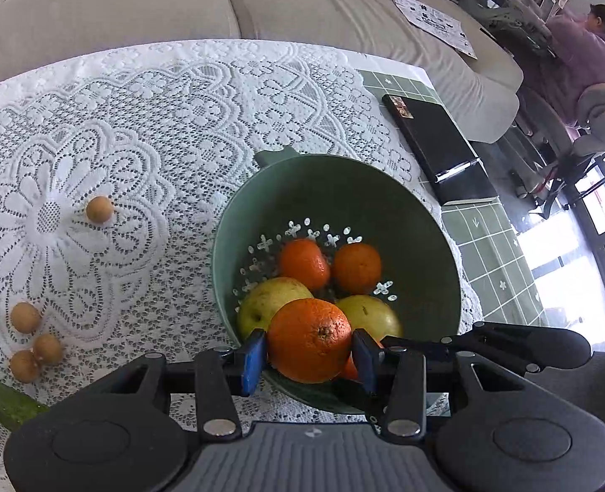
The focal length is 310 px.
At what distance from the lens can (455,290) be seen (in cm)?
24.0

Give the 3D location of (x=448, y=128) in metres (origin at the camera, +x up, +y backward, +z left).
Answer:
(0.205, -0.471, -0.249)

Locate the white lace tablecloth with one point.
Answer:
[164, 120]

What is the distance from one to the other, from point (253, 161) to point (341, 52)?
344 mm

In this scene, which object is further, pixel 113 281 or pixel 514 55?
pixel 514 55

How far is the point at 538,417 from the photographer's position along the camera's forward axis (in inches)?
1.87

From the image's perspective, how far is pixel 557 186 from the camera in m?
1.19

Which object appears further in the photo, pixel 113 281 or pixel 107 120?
pixel 107 120

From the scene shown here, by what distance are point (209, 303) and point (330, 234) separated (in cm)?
13.5

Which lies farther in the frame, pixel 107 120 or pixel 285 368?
pixel 107 120

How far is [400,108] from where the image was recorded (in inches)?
17.45

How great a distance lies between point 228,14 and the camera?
1.591 feet

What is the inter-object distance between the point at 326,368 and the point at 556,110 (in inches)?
61.56

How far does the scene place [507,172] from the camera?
131.9cm

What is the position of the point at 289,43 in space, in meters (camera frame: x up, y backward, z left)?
(0.350, -0.459, 0.025)

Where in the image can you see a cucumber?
[9,404]

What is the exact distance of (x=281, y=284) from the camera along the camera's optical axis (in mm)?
215

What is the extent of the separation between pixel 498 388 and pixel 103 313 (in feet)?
0.87

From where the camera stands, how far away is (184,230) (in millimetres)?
272
